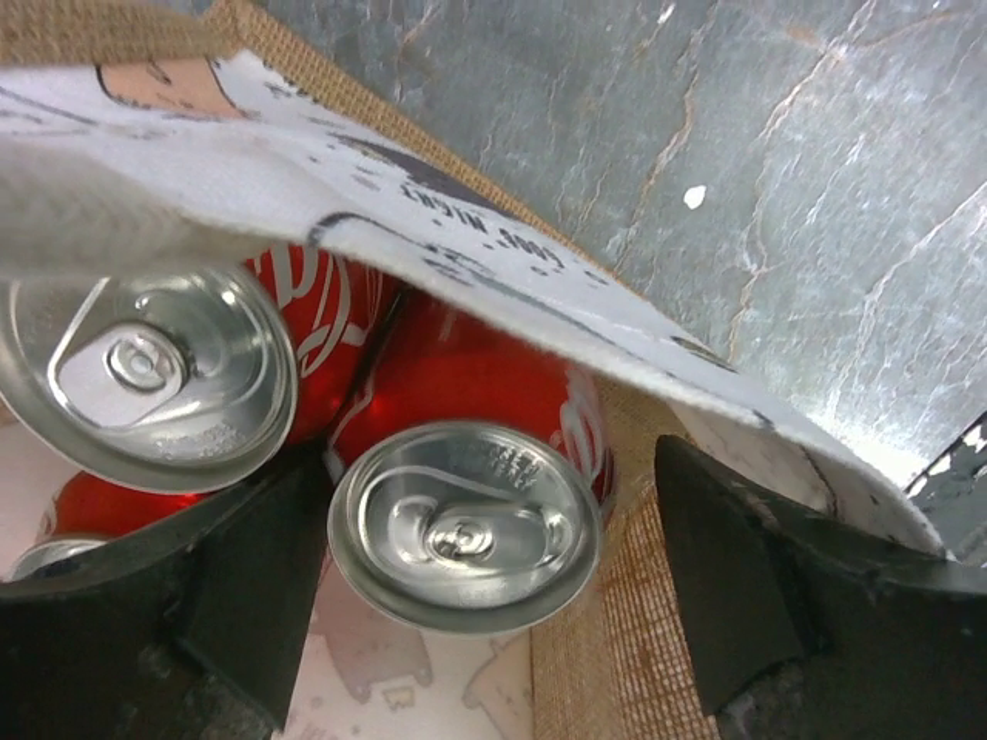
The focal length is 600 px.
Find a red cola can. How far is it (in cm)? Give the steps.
Position in the image: (448, 366)
Endpoints: (366, 382), (600, 411)
Size in pixels = sqrt((600 - 366)^2 + (411 - 382)^2) = 236 px
Actual size ≈ 4.7 cm
Depth = focal length * actual size / size in pixels = 600 * 4.7 / 236 = 11.9 cm
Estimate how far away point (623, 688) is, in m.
0.16
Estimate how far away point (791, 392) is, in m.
0.23
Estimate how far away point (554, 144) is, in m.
0.19
